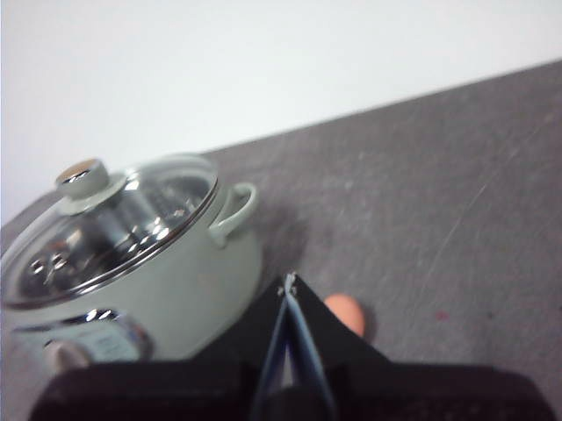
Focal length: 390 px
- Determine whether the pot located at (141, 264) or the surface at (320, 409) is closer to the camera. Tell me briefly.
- Should be the surface at (320, 409).
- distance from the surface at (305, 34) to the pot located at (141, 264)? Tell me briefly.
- Close to 57.8 cm.
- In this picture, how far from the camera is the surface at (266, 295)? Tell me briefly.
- Approximately 11.2 cm.
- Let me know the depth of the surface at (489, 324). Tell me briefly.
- Close to 31.8 cm.
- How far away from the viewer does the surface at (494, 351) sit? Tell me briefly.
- Approximately 29.9 cm.
